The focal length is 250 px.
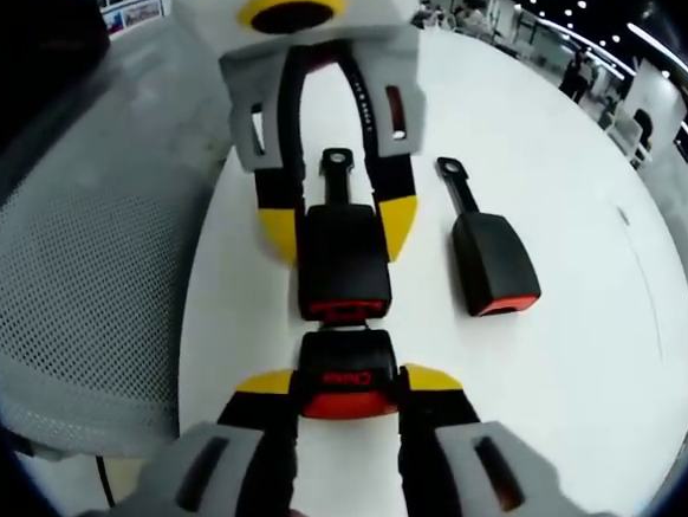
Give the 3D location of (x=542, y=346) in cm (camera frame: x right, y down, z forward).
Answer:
(14.9, 6.5, 13.6)

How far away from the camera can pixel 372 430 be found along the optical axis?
11.6cm

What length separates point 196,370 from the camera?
126mm

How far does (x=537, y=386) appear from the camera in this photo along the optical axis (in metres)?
0.121

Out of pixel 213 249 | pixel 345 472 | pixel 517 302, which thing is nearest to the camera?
pixel 345 472

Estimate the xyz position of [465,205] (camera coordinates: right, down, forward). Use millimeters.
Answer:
(100, -44, 187)

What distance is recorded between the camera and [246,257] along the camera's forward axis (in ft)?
0.545

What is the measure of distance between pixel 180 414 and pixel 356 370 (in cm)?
11.8

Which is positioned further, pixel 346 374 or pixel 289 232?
pixel 289 232

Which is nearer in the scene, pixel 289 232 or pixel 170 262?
pixel 289 232

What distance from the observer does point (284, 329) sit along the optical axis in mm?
143

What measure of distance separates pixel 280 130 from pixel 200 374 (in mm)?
148

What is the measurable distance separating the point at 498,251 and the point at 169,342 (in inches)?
9.47

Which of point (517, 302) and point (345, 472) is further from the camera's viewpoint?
point (517, 302)

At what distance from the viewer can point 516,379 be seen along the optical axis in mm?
126

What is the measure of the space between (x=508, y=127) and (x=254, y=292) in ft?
1.325

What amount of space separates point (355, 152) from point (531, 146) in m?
0.277

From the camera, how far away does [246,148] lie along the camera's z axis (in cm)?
11.2

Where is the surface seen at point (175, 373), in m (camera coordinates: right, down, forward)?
(-0.124, 0.085, 0.140)

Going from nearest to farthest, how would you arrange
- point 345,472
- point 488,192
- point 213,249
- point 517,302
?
point 345,472, point 517,302, point 213,249, point 488,192

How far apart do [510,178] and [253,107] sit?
25.5 cm

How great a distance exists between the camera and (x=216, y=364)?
0.424 ft

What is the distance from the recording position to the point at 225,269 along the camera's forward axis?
16.1 cm
